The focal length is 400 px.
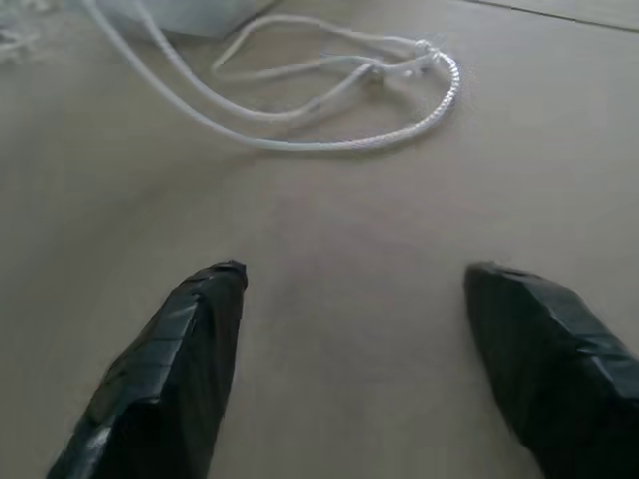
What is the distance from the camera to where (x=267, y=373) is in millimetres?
96

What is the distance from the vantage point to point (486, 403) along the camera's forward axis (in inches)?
3.28

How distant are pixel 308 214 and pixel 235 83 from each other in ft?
0.310

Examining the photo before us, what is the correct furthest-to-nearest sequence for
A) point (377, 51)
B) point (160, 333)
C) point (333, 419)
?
1. point (377, 51)
2. point (333, 419)
3. point (160, 333)

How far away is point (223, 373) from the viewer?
7.9 centimetres

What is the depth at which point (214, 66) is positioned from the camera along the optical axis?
0.660 ft

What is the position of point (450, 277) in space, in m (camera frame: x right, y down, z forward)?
(0.037, 0.011, 0.108)

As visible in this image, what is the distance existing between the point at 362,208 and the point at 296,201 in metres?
0.024

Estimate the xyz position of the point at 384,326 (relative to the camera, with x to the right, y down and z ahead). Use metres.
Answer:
(0.018, 0.023, 0.103)

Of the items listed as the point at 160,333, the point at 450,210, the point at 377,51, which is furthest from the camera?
the point at 377,51

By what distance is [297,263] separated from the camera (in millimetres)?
120

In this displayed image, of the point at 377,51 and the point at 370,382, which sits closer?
the point at 370,382

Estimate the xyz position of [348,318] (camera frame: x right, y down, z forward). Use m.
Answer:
(0.009, 0.021, 0.105)

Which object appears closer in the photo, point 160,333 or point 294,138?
point 160,333

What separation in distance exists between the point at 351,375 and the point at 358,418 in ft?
0.033

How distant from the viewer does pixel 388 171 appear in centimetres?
13.9

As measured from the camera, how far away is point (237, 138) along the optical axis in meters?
0.161

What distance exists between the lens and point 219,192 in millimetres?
146

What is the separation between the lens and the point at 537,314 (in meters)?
0.070

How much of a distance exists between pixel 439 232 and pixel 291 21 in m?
0.158

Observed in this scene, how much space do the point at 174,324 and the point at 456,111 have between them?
0.132 meters

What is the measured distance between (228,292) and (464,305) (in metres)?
0.060
